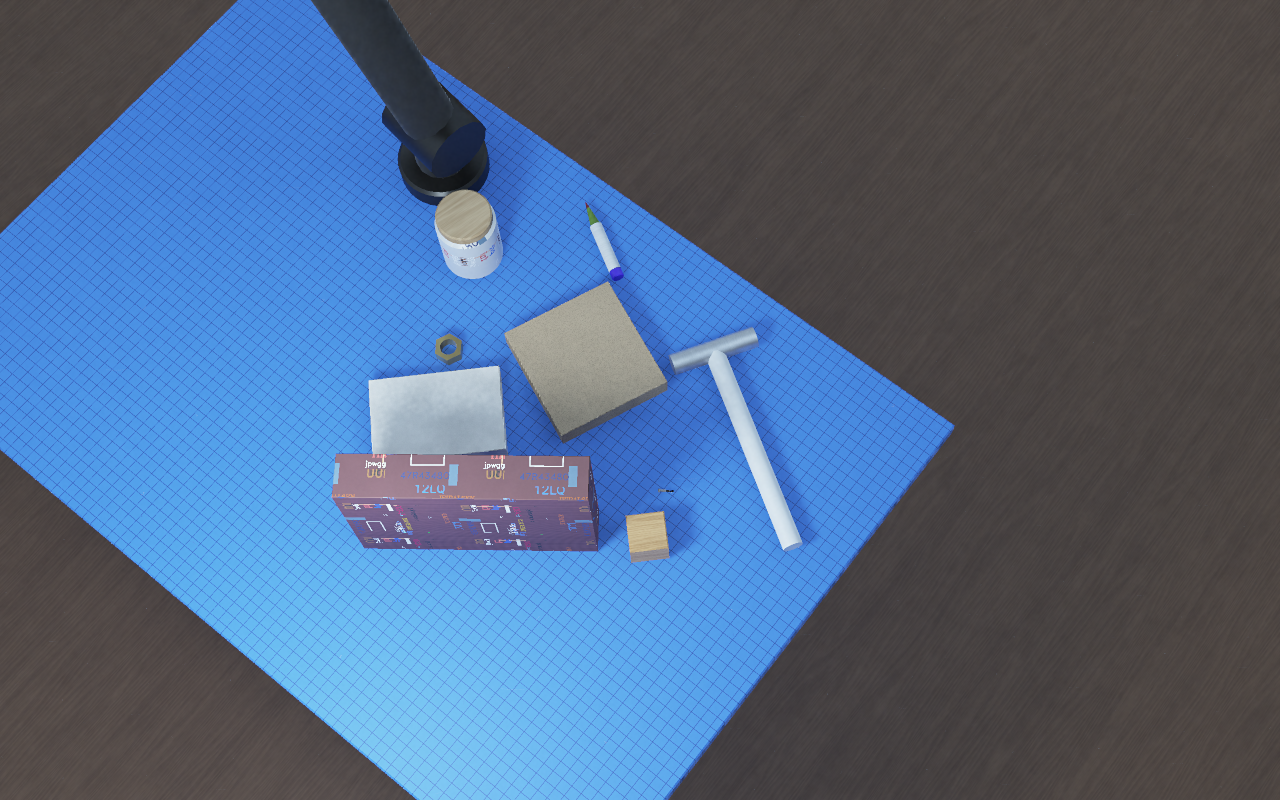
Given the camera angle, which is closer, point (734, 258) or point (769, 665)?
point (769, 665)

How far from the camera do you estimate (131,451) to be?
210.0cm

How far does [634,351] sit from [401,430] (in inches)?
11.89

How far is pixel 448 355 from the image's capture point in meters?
2.116

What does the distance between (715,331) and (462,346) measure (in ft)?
1.047

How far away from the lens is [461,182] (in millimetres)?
2184

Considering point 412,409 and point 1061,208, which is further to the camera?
point 1061,208

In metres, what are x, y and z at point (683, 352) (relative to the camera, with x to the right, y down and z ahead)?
(0.054, -0.059, 2.100)

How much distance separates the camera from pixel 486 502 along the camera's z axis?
186.4 centimetres

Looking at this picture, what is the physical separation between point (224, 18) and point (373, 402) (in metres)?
0.628

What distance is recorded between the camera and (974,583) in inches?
104.59

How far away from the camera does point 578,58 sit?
3.025 metres

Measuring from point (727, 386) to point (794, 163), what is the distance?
0.954m

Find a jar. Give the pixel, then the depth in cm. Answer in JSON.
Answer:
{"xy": [468, 234], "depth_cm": 207.1}

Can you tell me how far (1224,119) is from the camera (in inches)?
115.84

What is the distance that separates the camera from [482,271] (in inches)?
84.71

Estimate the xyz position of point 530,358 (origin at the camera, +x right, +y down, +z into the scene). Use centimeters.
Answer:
(-13.6, -5.1, 209.7)

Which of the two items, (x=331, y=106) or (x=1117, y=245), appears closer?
(x=331, y=106)

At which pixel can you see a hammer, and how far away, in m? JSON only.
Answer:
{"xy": [742, 421], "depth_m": 2.064}
